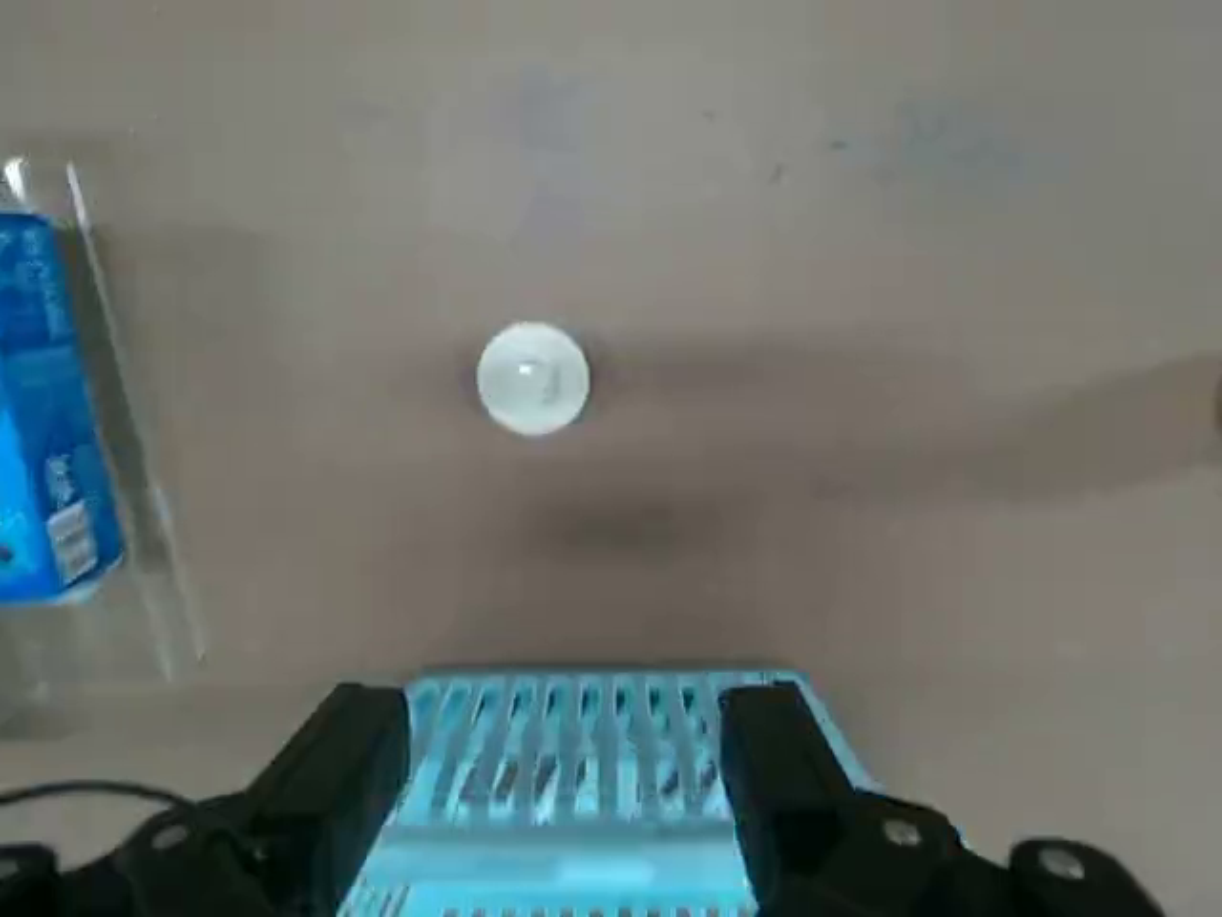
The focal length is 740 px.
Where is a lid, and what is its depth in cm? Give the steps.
Location: (535, 377)
Edge pixels: (533, 321), (533, 436)
Span in the image = 436 − 321 = 115 px
True span ≈ 6.2 cm
Depth = focal length × true span / span in the image = 740 × 6.2 / 115 = 39.9 cm
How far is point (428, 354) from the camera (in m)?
0.400
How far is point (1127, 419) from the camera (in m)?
0.415
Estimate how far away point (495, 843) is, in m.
0.273
